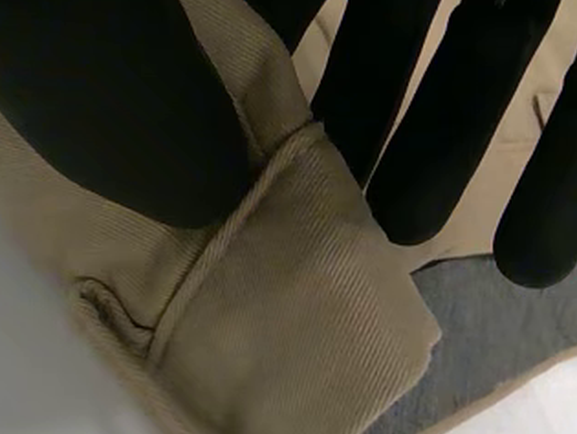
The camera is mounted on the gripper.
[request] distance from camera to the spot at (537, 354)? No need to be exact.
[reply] 22 centimeters.
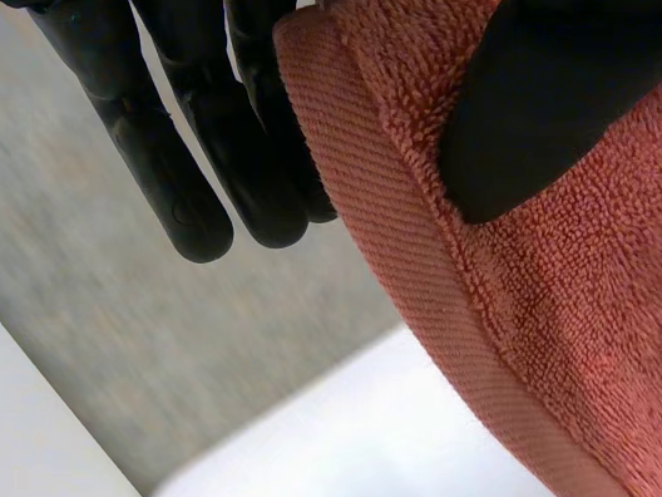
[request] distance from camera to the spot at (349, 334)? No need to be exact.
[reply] 71 centimeters.
